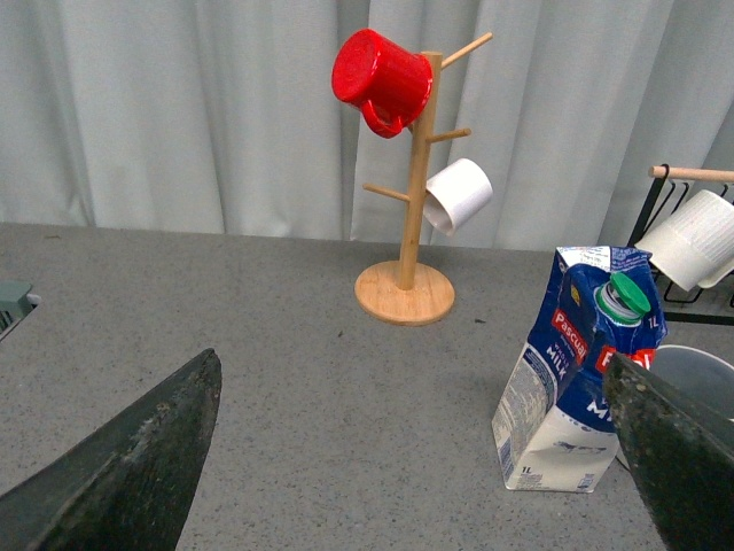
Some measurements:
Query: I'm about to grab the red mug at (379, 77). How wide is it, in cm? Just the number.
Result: 9.2
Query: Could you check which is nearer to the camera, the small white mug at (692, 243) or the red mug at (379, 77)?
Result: red mug
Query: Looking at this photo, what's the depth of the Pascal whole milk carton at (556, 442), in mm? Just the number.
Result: 328
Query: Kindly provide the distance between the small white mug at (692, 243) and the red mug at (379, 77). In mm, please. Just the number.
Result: 403
